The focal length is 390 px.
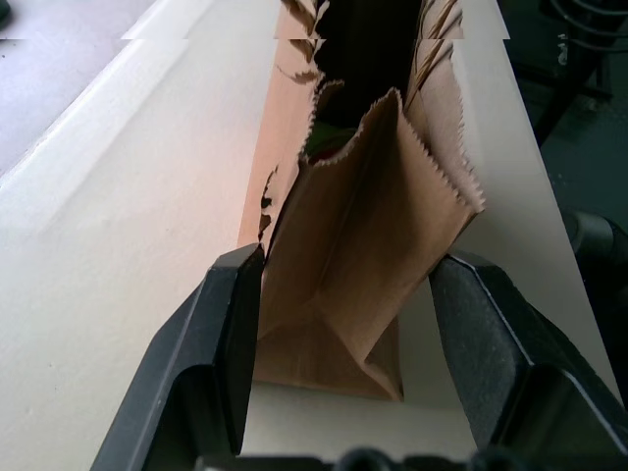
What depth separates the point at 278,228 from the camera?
8.8 centimetres

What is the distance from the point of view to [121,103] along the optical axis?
0.877ft

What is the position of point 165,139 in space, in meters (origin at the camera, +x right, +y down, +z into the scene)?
(-0.098, -0.065, 0.250)

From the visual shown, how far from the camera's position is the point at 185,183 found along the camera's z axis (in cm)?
22.9

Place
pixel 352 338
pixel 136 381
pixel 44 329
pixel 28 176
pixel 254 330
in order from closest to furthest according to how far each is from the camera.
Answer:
pixel 136 381 < pixel 254 330 < pixel 352 338 < pixel 44 329 < pixel 28 176

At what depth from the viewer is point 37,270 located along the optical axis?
185 mm

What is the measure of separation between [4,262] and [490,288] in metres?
0.22

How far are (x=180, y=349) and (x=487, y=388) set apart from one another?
0.05 meters

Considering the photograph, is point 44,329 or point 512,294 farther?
point 44,329

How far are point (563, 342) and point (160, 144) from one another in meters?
0.24

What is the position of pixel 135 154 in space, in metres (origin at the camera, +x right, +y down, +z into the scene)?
(-0.113, -0.053, 0.239)

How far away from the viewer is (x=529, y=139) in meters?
0.29

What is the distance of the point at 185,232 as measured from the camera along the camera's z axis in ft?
0.68

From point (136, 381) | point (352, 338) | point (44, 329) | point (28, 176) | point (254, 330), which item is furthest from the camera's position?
point (28, 176)

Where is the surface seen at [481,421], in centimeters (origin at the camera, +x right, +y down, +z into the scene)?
(3.1, 3.4, 7.2)

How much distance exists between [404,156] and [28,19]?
0.38 metres

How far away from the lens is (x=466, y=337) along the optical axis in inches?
3.04

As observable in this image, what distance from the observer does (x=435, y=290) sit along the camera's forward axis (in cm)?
9.2

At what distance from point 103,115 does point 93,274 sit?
0.13 m

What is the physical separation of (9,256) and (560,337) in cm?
22.9

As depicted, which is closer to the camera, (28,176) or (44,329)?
(44,329)

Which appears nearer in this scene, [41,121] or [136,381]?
[136,381]

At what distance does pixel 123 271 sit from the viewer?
190 millimetres
